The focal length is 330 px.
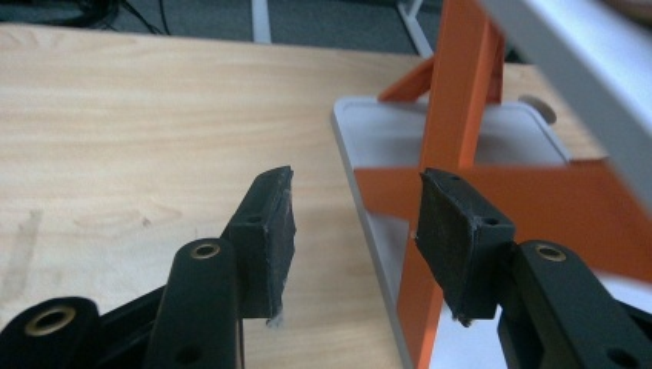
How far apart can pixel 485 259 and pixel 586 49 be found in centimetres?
8.1

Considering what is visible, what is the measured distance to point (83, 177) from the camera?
0.223 metres

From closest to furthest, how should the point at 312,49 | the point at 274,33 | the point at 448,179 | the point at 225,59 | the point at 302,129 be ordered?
1. the point at 448,179
2. the point at 302,129
3. the point at 225,59
4. the point at 312,49
5. the point at 274,33

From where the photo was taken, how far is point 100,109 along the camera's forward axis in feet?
0.844

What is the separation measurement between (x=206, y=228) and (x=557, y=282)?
202 mm

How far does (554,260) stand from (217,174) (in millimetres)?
221

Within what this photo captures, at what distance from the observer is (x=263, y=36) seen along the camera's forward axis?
4.386ft

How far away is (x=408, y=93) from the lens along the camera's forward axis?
0.316m

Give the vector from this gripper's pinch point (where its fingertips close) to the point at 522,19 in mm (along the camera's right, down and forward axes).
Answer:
(60, -61, 6)

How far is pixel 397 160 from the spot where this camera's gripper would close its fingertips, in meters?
0.182

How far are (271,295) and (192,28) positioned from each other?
1491 millimetres

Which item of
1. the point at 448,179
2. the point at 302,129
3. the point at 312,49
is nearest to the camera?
the point at 448,179

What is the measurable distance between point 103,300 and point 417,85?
288 mm

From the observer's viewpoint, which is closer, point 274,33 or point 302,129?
point 302,129

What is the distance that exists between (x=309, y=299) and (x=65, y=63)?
0.279 m

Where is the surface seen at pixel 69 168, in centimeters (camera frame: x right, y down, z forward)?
(-17.4, -1.1, 22.4)

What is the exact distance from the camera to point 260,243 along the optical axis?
75mm

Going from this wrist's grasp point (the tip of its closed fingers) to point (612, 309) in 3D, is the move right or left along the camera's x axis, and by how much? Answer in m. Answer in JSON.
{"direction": "right", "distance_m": 0.037}

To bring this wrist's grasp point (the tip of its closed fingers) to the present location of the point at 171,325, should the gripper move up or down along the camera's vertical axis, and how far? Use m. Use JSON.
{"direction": "down", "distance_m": 0.020}

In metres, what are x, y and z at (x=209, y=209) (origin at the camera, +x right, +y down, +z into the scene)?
(-0.080, 0.017, 0.230)

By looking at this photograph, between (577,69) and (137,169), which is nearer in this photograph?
(577,69)

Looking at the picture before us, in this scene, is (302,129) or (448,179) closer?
(448,179)

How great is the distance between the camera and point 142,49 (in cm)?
30.7

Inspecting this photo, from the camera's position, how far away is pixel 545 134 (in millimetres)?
357

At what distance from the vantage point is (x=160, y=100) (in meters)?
0.276

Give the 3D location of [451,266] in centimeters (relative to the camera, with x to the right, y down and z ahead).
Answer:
(3.1, 2.0, 8.3)

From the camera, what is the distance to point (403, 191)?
0.198 meters
